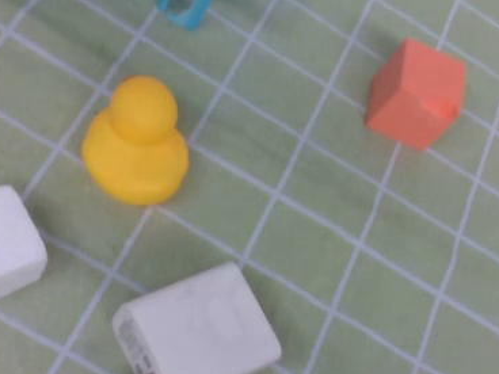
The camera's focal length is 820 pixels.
Question: I'm curious how wide the yellow duck is. Reply in plain English.
Answer: Probably around 45 mm.

